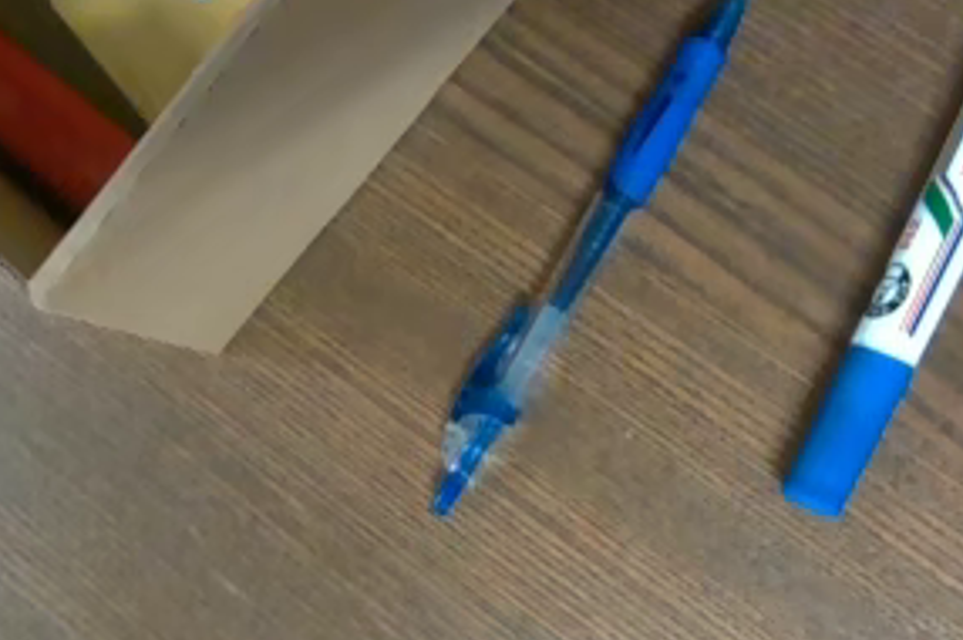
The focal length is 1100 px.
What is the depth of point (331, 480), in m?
0.287
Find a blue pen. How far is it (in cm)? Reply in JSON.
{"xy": [506, 372], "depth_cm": 26.9}
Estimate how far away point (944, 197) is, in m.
0.241
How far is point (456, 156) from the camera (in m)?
0.279
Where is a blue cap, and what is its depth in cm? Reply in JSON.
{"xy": [873, 375], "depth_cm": 24.5}
